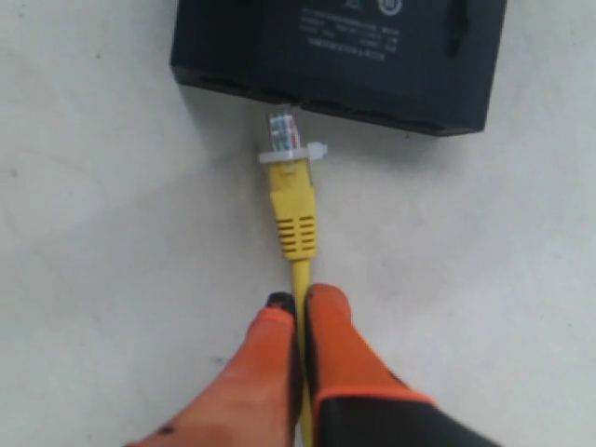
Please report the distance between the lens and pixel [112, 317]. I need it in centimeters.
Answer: Roughly 12.9 cm from the viewpoint.
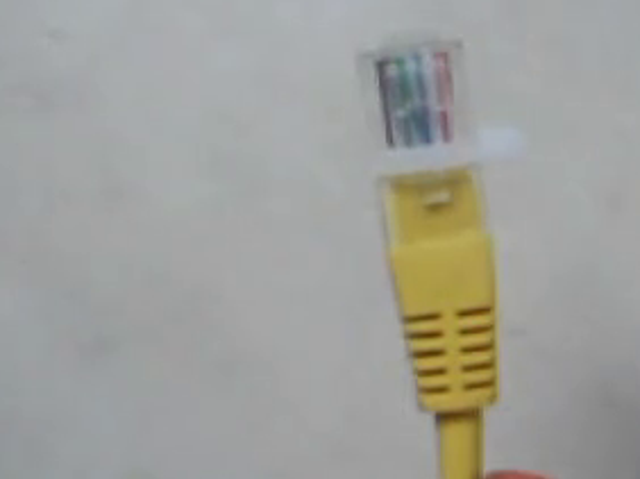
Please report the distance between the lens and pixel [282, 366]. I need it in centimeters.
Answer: Roughly 17.7 cm from the viewpoint.
